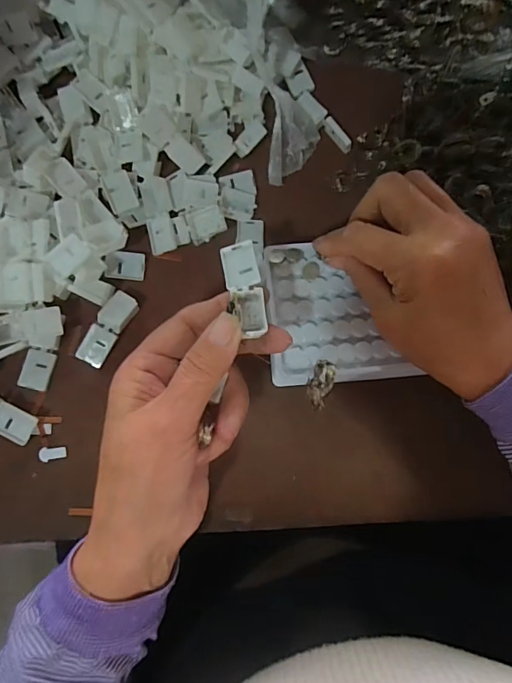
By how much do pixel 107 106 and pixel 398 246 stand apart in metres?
0.232

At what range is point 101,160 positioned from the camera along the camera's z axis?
0.326m

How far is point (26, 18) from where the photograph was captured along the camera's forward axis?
13.08 inches

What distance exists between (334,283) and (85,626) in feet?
0.804

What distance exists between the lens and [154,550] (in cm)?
22.5

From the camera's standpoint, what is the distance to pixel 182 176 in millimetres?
333

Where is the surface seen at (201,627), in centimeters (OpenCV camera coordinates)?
(-4.0, 21.1, 33.1)

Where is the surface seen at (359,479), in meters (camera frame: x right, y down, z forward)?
(0.074, 0.098, 0.319)

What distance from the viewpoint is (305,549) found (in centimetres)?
37.5

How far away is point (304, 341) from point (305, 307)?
0.94 inches

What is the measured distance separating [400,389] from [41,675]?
0.903 feet

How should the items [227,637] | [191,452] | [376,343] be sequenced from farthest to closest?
1. [227,637]
2. [376,343]
3. [191,452]

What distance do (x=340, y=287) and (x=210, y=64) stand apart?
7.57 inches

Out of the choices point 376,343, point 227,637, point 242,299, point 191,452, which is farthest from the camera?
point 227,637

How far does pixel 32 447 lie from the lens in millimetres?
304

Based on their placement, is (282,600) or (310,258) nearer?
(310,258)

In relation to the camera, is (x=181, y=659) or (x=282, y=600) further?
(x=282, y=600)

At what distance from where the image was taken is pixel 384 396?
0.328 m

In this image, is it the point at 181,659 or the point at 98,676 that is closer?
the point at 98,676

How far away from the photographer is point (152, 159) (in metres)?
0.326

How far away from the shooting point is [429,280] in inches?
9.27

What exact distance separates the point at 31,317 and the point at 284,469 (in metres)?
0.203

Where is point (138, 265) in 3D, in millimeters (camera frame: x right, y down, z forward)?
(-87, -56, 332)
